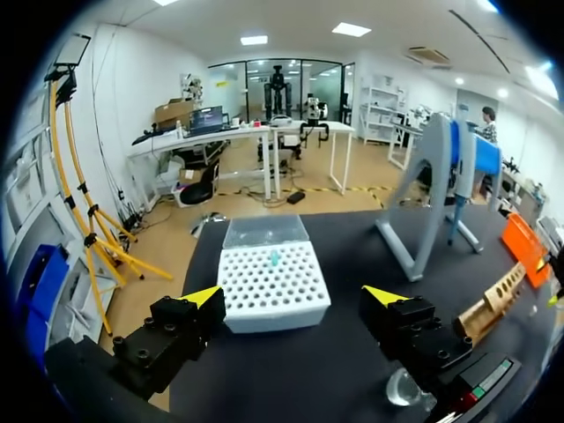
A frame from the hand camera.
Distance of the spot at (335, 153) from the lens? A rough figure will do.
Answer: Maybe 316 centimetres.
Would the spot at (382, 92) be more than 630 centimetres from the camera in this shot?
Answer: No.
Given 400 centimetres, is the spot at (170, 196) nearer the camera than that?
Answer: Yes.
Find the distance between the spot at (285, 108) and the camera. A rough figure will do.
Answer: Its depth is about 275 centimetres.
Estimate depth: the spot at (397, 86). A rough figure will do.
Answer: Approximately 323 centimetres.
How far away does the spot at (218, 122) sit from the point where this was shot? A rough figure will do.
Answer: Around 157 centimetres.
